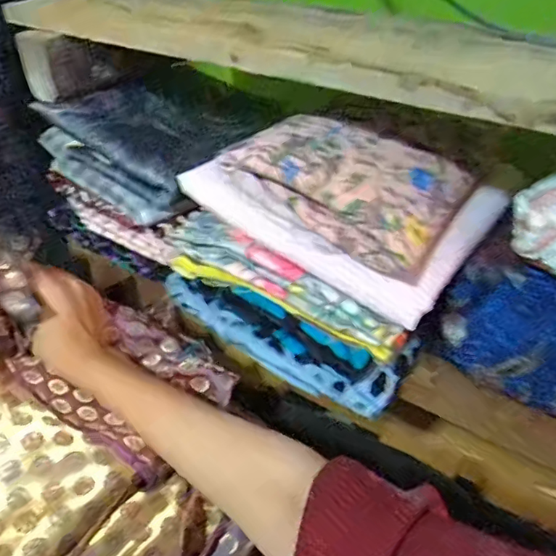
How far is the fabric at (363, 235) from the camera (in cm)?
40.7
